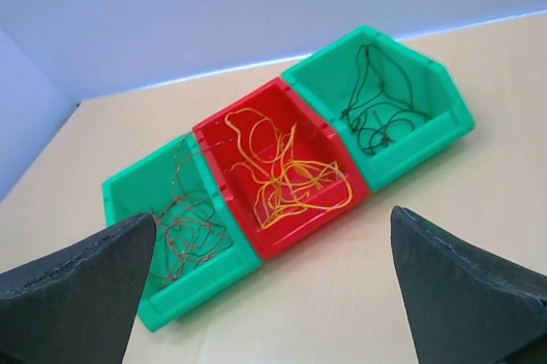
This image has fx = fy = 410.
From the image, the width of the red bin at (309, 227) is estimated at 11.9 cm.
